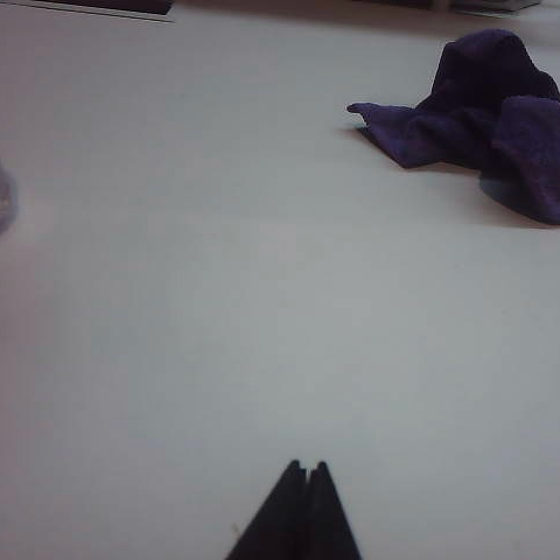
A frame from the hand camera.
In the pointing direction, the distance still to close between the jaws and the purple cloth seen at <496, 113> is 34.2 cm.
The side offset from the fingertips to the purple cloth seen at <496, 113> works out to 10.4 cm to the right.
